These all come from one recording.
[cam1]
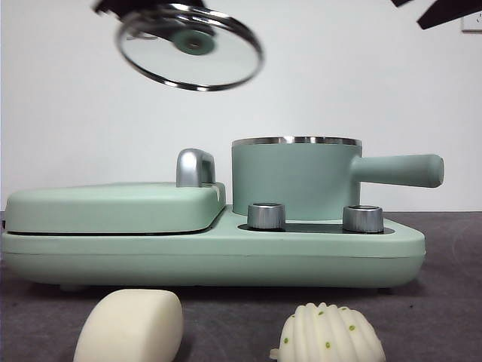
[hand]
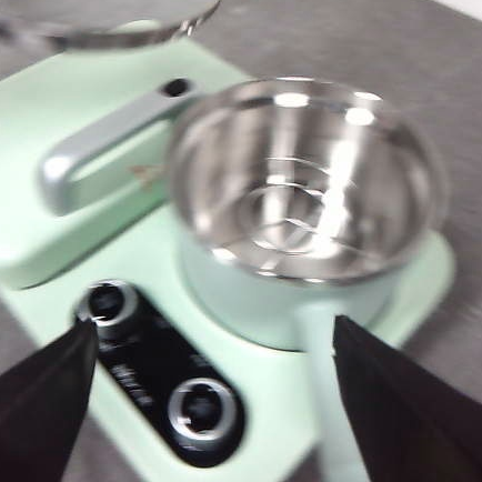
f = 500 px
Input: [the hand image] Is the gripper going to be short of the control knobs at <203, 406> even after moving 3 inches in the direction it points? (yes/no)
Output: yes
